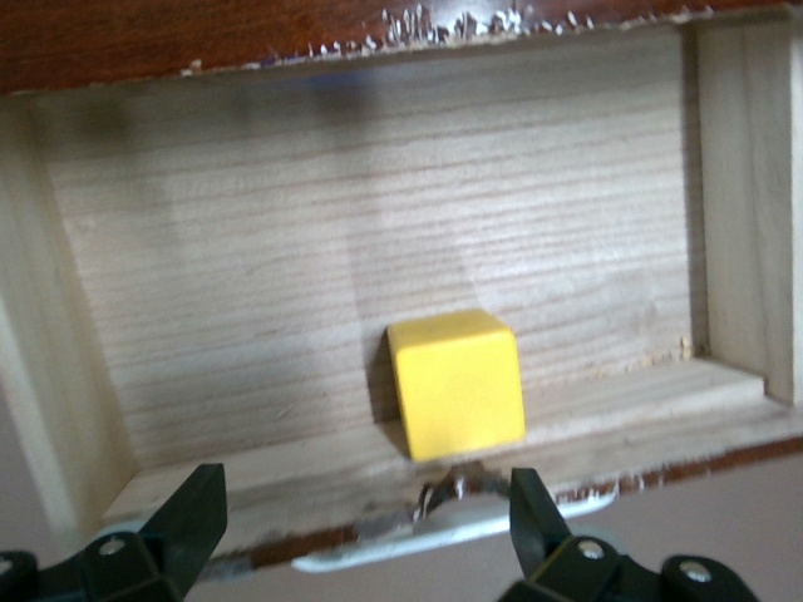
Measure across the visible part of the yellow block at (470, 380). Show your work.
Real size: about 5.0 cm
Edge pixels: (398, 394), (519, 372)
Size in pixels = sqrt((519 - 398)^2 + (394 - 372)^2) = 123 px
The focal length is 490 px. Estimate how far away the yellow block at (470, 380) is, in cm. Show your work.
Distance from the camera = focal length * real size / size in pixels = 490 * 5.0 / 123 = 19.9 cm
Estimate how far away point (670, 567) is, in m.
0.098
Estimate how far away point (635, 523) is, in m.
0.310
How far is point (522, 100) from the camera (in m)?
0.227
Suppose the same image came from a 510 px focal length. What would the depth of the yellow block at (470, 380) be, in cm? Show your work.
Distance from the camera = focal length * real size / size in pixels = 510 * 5.0 / 123 = 20.7 cm
